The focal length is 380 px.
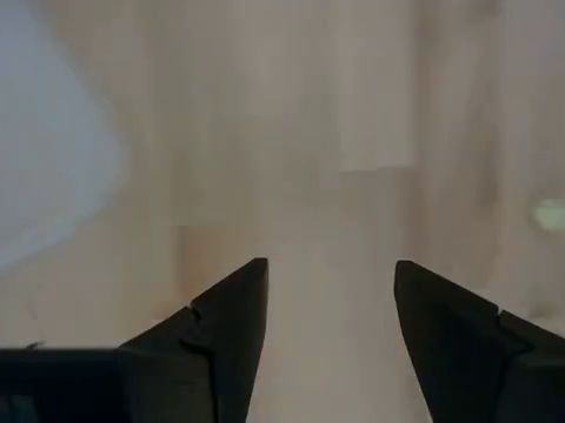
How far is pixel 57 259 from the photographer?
0.197 metres

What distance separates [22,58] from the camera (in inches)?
7.13

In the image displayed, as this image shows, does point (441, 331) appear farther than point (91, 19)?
No

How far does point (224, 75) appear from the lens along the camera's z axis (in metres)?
0.192

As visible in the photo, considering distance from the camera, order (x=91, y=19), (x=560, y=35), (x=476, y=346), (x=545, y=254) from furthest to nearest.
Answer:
(x=545, y=254) → (x=560, y=35) → (x=91, y=19) → (x=476, y=346)

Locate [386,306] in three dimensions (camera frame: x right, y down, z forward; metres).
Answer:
(0.062, 0.056, 0.222)

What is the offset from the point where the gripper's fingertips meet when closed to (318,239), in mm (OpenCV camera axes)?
(4, -5, 102)

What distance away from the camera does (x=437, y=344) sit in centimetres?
7.9

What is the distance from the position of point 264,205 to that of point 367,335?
0.329 ft

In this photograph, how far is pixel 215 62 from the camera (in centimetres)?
19.0

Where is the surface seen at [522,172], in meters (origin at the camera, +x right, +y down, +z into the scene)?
(0.142, -0.023, 0.217)

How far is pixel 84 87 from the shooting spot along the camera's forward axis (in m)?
0.186

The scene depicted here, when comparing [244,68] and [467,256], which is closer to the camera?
[244,68]

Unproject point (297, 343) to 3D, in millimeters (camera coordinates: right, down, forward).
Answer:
(9, 77, 220)

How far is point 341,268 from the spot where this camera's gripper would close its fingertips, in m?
0.109

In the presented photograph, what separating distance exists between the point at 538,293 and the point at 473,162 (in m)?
0.099

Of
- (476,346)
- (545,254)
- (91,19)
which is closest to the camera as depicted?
(476,346)

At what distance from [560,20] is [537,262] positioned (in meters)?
0.142

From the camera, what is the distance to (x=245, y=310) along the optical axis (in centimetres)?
7.9

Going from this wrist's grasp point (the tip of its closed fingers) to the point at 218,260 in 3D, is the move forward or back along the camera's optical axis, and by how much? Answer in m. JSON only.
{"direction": "forward", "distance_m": 0.098}

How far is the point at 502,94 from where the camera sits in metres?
0.208

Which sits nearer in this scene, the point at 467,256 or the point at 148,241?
the point at 148,241

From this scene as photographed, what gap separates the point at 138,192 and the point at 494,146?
7.80 inches

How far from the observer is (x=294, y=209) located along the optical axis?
207 millimetres

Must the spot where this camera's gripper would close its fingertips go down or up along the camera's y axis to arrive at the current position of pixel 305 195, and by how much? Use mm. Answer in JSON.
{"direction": "up", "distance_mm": 29}

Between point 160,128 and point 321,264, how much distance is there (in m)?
0.111

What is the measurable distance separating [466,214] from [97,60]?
0.212m
